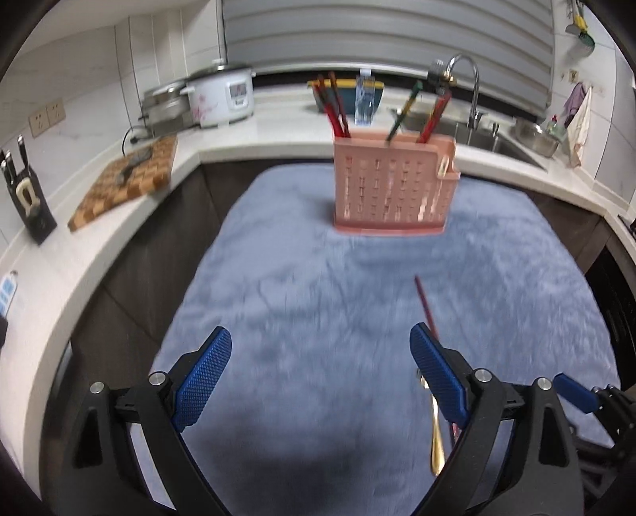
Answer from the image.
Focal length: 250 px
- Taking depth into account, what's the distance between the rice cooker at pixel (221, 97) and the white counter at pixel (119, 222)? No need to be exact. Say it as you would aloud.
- Fifty-five centimetres.
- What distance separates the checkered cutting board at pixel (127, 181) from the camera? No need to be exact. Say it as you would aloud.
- Forty-one centimetres.
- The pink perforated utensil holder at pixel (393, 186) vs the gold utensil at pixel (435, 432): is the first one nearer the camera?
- No.
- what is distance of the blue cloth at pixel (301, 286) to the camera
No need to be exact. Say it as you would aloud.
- Thirty centimetres.
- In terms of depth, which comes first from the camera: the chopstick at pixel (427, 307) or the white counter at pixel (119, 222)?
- The chopstick.
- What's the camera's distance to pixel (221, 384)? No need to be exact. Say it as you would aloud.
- Twenty centimetres.
